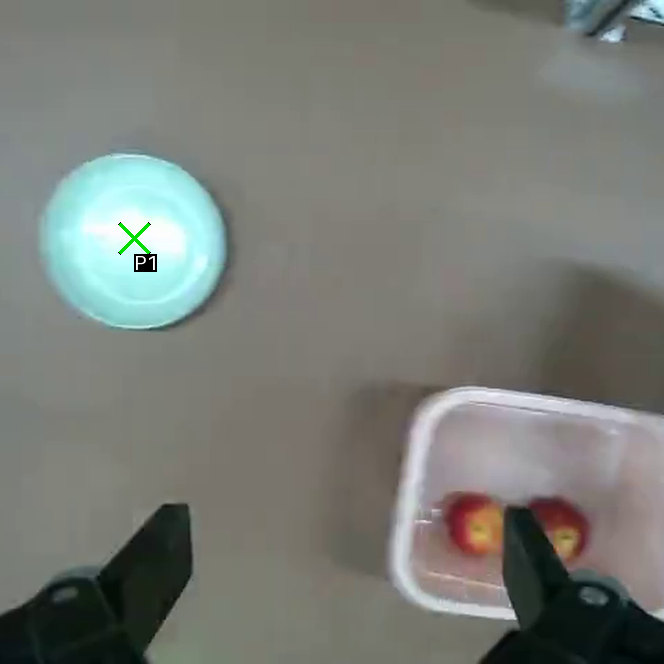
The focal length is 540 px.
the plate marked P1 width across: 21.0 centimeters
